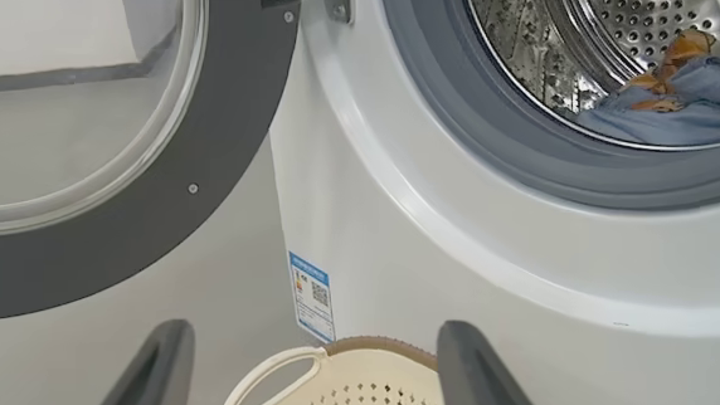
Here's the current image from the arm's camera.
hey which is further back, the point at <559, 330> or the point at <633, 174>

the point at <559, 330>

Tell me the distance from the camera to the point at <214, 33>.

approximately 0.418 m

From where this photo was taken, how far away is the point at <652, 283>?

approximately 0.392 m

depth of the point at <340, 330>

approximately 0.646 m

Work out how far the point at <397, 126> is from the camera's viewpoint.

approximately 0.490 m

How far is the point at <329, 267> from me, looking through this camera?

approximately 0.607 m

How distant is the point at <652, 283> from the point at <214, 33>?

approximately 0.321 m

